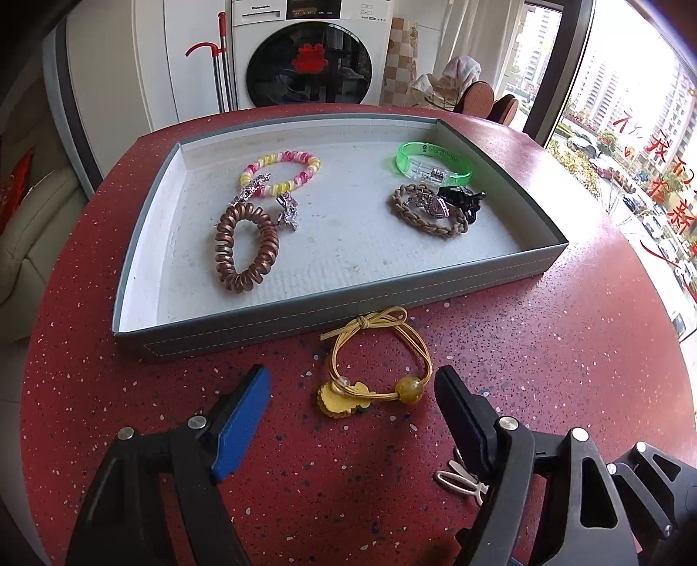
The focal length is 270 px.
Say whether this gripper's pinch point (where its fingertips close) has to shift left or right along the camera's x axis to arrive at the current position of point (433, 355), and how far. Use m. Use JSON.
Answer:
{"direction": "right", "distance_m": 0.044}

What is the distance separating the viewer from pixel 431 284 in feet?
0.43

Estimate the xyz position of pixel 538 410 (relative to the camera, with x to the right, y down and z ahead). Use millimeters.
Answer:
(110, 67, 121)

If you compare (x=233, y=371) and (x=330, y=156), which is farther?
(x=330, y=156)

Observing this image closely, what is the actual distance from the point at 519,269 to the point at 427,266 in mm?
65

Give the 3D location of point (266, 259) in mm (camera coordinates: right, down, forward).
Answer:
(-46, -21, 139)

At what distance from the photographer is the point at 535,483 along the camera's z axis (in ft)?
0.32

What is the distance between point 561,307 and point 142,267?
0.29 m

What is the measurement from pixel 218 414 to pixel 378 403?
0.07 metres

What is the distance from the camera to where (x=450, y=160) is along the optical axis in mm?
241

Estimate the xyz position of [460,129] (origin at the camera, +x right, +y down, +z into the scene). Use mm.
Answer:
(174, -268, 341)

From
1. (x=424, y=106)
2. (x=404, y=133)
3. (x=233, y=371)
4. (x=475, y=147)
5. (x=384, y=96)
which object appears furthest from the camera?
(x=384, y=96)

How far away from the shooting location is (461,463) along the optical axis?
0.344 ft

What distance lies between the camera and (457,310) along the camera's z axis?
15.4cm

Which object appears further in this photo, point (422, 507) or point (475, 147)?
point (475, 147)

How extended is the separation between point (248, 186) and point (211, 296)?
0.09 meters

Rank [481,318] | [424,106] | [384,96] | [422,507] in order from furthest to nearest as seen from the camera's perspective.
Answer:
[384,96] → [424,106] → [481,318] → [422,507]

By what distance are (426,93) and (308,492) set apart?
1.05m

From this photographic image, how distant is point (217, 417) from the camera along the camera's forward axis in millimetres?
74

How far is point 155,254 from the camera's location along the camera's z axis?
0.470ft

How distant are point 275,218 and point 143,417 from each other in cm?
15.2

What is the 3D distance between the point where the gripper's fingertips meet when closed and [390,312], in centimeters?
3.5

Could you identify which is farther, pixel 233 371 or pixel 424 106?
pixel 424 106

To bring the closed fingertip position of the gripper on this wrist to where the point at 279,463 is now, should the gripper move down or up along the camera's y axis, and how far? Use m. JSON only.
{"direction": "down", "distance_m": 0.040}

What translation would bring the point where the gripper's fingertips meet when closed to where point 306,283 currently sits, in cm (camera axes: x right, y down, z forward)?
(-2.5, -4.3, 2.0)

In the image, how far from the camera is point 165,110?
0.62 metres

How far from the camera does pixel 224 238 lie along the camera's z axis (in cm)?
14.1
